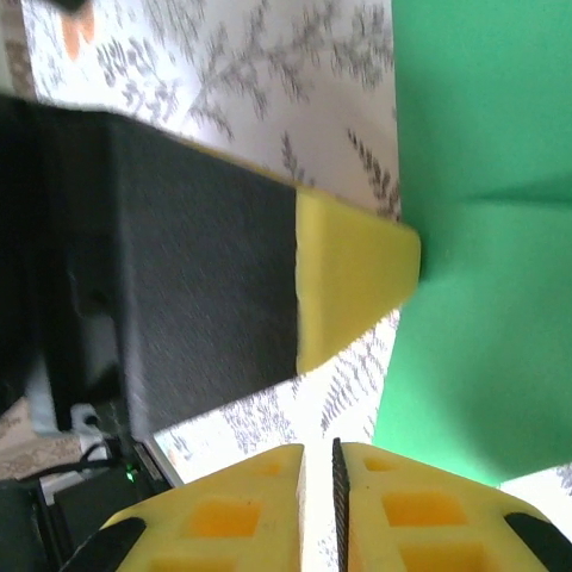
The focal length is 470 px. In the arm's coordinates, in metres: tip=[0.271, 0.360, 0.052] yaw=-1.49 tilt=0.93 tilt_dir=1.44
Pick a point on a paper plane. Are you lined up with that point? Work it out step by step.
Paper plane: at (552, 238)
Where the gripper would land if it went straight down: (444, 401)
Error right in the image ≈ 0.023 m
Error up in the image ≈ 0.043 m
Image right, in the arm's axes = (cos(yaw), sin(yaw)) = (cos(-1.49), sin(-1.49)) = (0.081, -0.997)
Image up, in the arm's axes = (-sin(yaw), cos(yaw)) = (0.997, 0.081)
Move = error right · image right + error up · image up = 0.023 · (0.081, -0.997) + 0.043 · (0.997, 0.081) = (0.045, -0.019) m
Goal = tip + move = (0.271, 0.360) + (0.045, -0.019) = (0.316, 0.341) m
Length of the move = √(0.045² + (-0.019)²) = 0.049 m
Lined up (within 0.02 m)? 0.049 ≥ 0.02, so no
